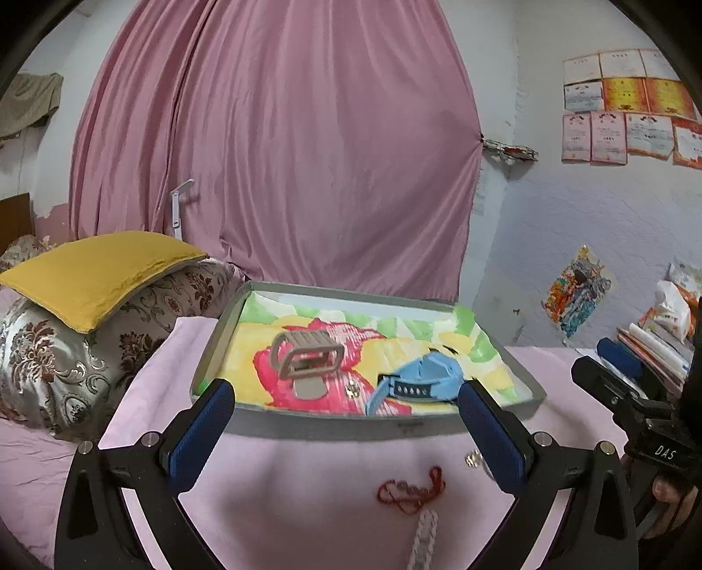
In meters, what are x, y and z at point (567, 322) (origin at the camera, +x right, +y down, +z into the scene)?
(0.944, 0.074, 0.867)

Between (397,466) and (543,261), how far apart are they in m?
1.299

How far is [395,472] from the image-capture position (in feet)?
0.572

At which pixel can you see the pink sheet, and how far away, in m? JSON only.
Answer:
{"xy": [281, 491], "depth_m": 0.144}

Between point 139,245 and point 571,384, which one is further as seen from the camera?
point 139,245

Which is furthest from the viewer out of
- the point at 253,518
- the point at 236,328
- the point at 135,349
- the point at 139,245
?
the point at 139,245

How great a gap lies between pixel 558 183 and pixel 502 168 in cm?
42.7

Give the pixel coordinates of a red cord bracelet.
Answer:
[413,491]

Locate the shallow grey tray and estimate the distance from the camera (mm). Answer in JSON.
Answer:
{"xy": [307, 423], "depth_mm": 176}

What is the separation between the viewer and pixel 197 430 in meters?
0.070

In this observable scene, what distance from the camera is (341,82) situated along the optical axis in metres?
0.957

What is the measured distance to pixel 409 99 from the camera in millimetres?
1017

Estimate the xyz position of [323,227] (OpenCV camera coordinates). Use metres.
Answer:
(-0.116, -0.382, 1.276)

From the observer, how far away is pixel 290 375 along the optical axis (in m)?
0.222

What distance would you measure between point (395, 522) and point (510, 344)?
1.373 m

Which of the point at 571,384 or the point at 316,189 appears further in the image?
the point at 316,189

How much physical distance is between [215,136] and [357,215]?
2.763ft

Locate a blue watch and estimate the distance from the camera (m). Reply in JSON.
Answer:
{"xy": [421, 379], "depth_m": 0.235}

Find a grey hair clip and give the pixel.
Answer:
(306, 358)

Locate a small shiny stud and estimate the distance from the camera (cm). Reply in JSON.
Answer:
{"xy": [351, 388], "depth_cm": 25.4}

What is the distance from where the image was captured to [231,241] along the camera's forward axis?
126.2 cm

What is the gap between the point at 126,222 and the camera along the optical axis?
1087mm

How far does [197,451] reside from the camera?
2.66 inches
